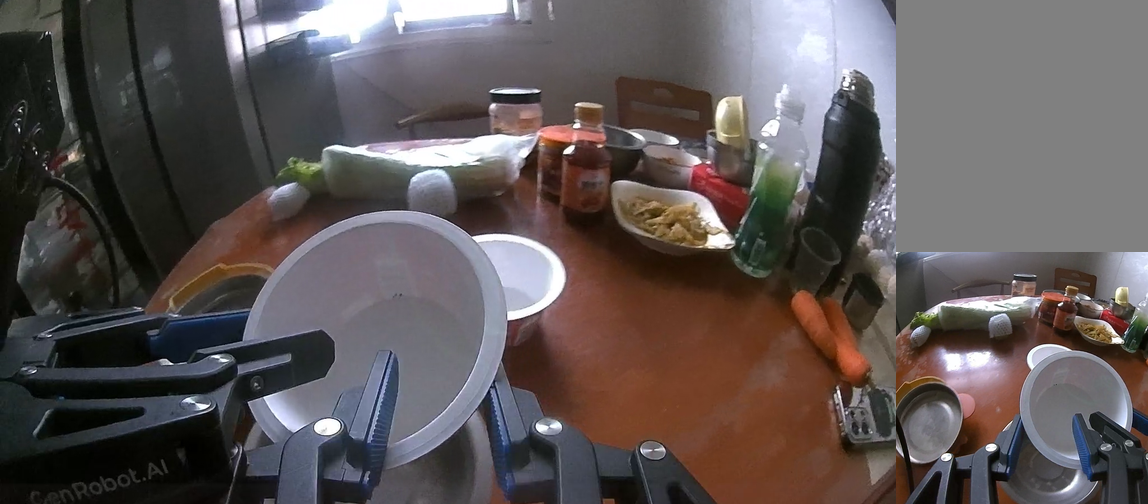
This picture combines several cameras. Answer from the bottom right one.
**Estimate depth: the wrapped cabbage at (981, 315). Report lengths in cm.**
Depth: 38.7 centimeters.

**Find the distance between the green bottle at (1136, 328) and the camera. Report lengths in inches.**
Roughly 14.5 inches.

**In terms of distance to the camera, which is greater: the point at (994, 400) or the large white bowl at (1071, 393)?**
The point at (994, 400) sits farther back.

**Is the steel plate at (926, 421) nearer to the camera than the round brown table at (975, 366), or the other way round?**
Going with the steel plate.

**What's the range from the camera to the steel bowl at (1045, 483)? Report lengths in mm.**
Roughly 180 millimeters from the viewpoint.

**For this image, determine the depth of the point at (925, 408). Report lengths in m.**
0.224 meters.

